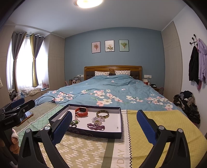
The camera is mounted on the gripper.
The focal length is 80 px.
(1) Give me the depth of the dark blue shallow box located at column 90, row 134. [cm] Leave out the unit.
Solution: 23
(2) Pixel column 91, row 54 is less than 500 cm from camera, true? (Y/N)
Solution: Y
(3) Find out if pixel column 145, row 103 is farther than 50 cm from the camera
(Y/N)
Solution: Y
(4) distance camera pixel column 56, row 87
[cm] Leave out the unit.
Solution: 245
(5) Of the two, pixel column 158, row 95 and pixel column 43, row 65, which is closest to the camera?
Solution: pixel column 158, row 95
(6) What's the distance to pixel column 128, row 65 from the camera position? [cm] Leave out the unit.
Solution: 224
